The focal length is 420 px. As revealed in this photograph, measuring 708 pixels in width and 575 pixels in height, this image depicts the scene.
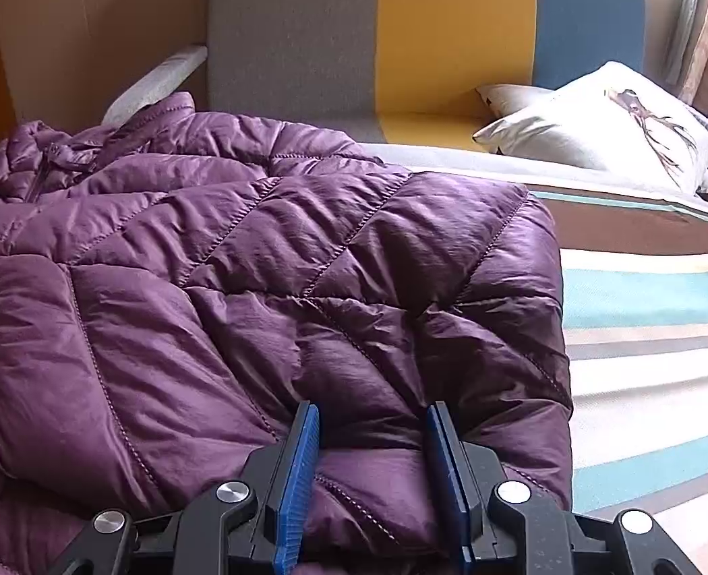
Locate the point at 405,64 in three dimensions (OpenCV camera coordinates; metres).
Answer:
(0.103, -0.472, 0.780)

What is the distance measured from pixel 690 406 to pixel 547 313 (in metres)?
0.09

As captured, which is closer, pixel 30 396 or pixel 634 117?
pixel 30 396

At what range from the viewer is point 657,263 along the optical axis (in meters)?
0.19

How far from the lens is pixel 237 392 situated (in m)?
0.11

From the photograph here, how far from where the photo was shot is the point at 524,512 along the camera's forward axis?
63 mm

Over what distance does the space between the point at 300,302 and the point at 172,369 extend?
1.71 inches

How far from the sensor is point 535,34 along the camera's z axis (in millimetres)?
747

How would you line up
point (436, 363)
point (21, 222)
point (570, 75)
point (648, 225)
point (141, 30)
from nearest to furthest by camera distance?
point (436, 363), point (21, 222), point (648, 225), point (570, 75), point (141, 30)

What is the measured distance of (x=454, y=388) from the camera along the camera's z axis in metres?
0.11

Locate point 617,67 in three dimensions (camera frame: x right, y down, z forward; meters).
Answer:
(0.518, -0.457, 0.623)

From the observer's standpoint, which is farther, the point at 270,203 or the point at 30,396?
the point at 270,203

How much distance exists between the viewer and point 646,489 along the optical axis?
105mm

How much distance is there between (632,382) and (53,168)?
327mm

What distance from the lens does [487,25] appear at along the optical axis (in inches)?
29.03

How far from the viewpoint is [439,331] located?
116mm

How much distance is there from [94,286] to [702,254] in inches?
13.09

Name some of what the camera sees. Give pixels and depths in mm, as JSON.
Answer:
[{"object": "purple quilted jacket", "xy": [158, 295], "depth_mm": 123}, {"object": "headboard", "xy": [427, 12], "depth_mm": 723}, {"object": "pillow", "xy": [609, 127], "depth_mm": 490}]
